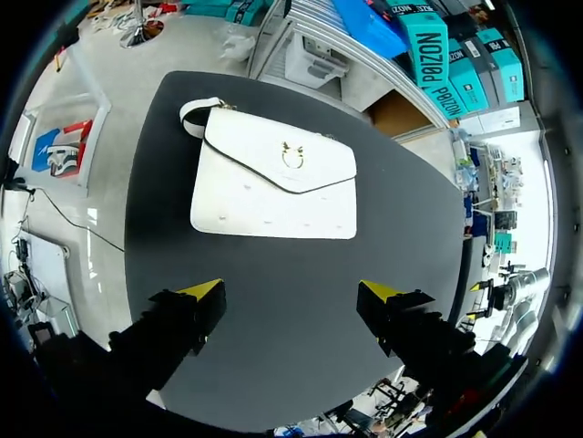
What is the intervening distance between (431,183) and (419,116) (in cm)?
73.2

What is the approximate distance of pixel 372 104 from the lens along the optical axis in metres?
1.22

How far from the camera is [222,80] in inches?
8.95

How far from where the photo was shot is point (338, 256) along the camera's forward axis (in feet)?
1.01

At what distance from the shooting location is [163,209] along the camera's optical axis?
19.8 centimetres

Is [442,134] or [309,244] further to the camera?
[442,134]

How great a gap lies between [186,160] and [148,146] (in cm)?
6.1

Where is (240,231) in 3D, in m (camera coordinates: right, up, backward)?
(-0.047, -0.013, -0.177)

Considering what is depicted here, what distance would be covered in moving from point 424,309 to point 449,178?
3.58 m

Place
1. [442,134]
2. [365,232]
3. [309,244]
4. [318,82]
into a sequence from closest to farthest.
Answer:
1. [309,244]
2. [365,232]
3. [318,82]
4. [442,134]

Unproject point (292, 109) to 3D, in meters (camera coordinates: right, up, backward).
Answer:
(0.003, 0.175, -0.278)

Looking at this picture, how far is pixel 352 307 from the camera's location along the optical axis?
0.32 metres

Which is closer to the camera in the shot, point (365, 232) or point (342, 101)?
point (365, 232)

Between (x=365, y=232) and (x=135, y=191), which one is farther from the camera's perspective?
(x=365, y=232)

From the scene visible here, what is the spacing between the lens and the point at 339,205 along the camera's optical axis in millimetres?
232

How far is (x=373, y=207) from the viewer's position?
34.9 cm

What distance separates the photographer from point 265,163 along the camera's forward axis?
0.621 feet

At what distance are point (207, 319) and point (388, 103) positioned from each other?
1.50 metres

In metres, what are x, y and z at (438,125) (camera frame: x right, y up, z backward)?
(0.808, 0.503, -0.734)

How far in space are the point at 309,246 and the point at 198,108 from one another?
0.780 ft

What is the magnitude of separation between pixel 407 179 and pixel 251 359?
50.5cm

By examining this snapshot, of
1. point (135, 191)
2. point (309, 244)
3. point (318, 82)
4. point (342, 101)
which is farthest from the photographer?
point (342, 101)

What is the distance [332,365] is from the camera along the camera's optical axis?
0.31m
